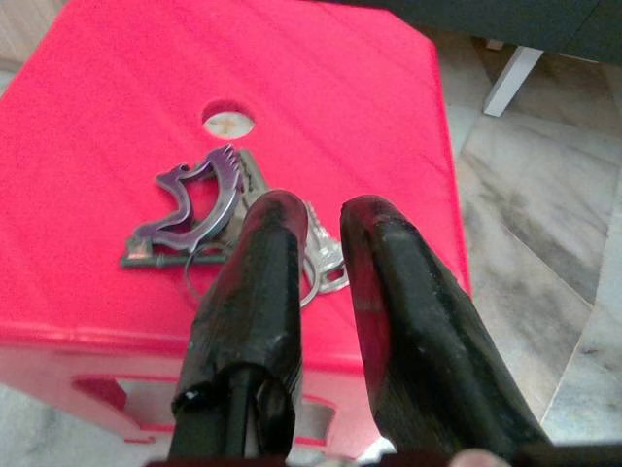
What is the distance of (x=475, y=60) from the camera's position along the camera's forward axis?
0.991m

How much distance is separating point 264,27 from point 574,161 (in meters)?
0.828

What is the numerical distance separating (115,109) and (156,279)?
118 mm

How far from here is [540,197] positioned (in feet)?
2.599

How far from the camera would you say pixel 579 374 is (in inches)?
24.22

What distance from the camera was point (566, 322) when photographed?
25.93 inches

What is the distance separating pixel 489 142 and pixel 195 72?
76.8 centimetres

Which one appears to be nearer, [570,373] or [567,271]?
[570,373]

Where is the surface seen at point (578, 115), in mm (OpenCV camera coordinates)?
(631, -254, 915)

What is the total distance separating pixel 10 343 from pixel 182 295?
0.075 m

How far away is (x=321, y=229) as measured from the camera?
193 mm

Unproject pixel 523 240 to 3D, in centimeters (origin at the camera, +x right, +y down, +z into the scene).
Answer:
(40.5, 3.2, 73.8)

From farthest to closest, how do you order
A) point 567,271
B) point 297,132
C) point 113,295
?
1. point 567,271
2. point 297,132
3. point 113,295

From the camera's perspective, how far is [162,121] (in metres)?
0.230

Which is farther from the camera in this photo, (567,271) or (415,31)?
(567,271)

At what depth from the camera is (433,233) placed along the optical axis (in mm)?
204

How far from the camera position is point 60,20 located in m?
0.274
